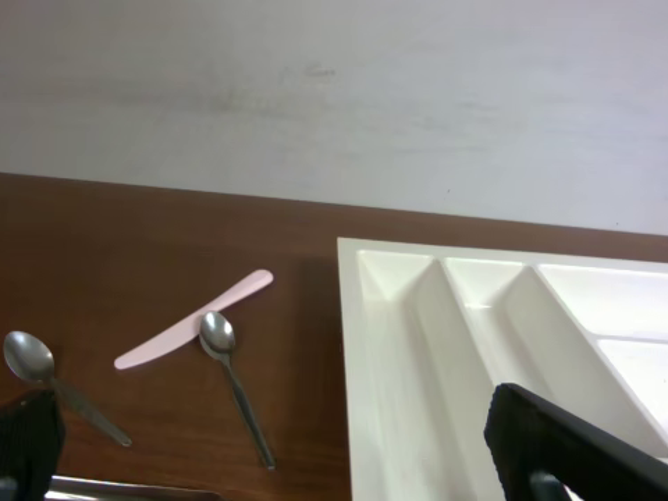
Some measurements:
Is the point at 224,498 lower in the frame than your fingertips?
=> yes
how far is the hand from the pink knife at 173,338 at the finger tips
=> 28.4 cm
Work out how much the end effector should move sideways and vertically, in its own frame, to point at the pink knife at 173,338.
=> 8.5 cm to the left; 15.1 cm down
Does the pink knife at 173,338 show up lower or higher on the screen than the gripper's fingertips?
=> higher
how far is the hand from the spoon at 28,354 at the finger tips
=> 28.9 cm
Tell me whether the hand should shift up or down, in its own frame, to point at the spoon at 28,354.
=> down
